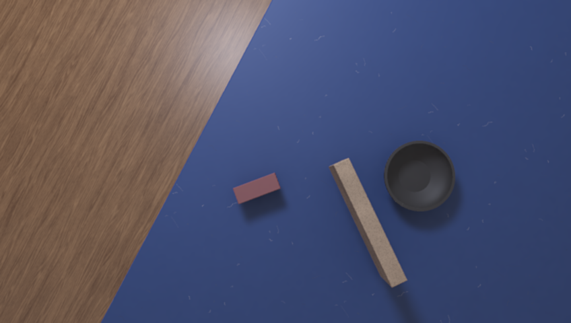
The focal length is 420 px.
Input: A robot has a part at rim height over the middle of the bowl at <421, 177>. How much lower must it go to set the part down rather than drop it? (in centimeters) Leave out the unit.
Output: 2.7
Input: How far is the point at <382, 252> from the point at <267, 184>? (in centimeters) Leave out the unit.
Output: 19.8
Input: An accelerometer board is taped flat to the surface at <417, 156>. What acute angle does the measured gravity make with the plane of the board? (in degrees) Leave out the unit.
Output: 65
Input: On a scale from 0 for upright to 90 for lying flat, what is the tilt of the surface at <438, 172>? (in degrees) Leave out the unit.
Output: 61
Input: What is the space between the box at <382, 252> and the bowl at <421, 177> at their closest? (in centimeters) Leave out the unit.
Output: 4.0
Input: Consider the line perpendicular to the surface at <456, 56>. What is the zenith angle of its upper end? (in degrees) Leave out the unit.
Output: 0
